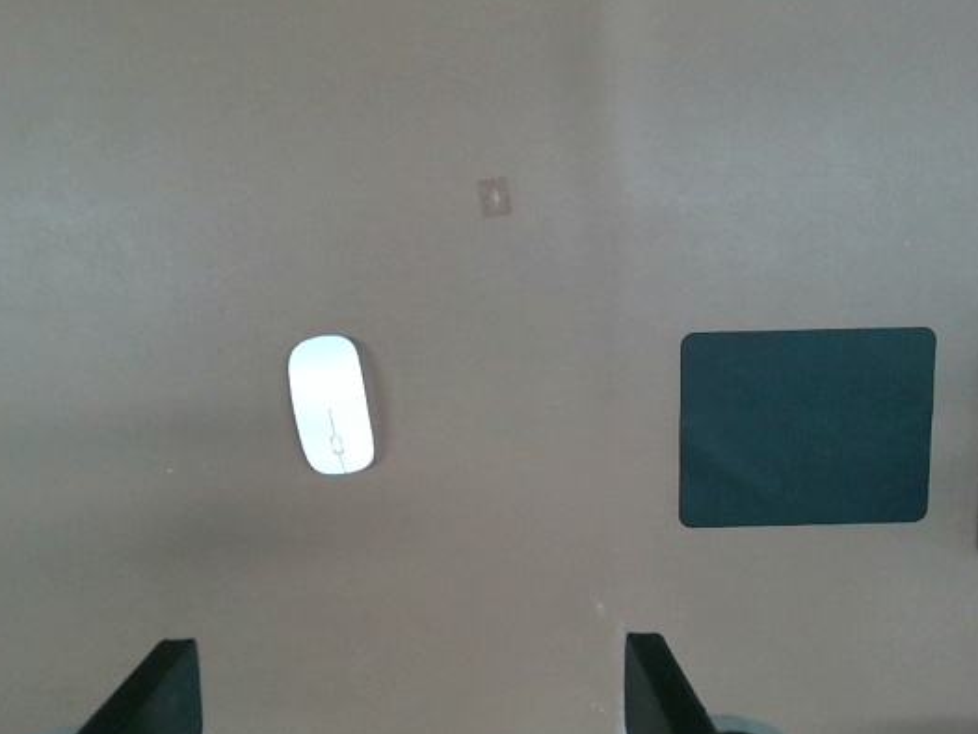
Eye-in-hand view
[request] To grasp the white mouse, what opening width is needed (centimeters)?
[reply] 5.9 cm.
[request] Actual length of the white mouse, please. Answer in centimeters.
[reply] 11.2 cm.
